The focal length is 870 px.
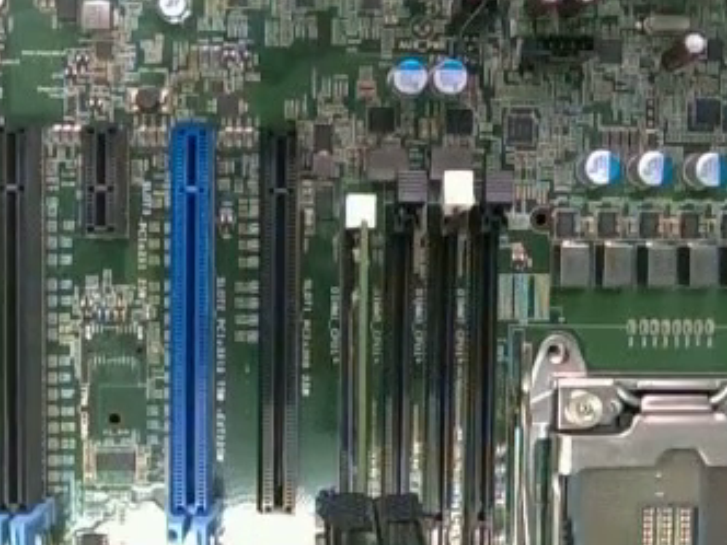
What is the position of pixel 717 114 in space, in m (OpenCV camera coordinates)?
(0.086, -0.038, 0.210)

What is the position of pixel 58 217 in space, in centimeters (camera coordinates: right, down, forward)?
(-7.3, -1.3, 20.3)

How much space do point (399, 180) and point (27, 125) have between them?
0.09 meters

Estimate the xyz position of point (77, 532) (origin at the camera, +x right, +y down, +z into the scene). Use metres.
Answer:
(-0.069, 0.063, 0.208)

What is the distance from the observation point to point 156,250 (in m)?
0.21

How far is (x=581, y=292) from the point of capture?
21.2 cm

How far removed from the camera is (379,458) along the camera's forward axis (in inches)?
8.27

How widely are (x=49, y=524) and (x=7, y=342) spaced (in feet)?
0.15

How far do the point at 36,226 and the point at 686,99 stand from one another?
0.523ft

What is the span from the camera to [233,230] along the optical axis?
206mm

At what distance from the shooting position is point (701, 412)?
20.9cm

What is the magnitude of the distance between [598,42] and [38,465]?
169mm

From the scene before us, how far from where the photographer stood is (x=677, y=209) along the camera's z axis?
212 mm

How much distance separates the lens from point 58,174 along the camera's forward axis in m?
0.20

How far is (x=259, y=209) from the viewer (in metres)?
0.20

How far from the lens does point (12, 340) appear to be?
0.667 ft

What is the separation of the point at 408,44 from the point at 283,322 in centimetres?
7.3

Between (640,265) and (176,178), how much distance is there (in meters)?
0.11
